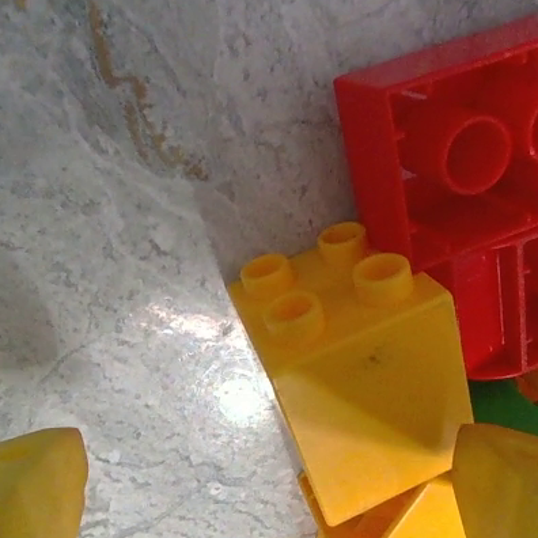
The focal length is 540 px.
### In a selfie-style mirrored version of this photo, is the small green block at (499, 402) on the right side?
no

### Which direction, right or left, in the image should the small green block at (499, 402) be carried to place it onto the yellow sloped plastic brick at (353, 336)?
left

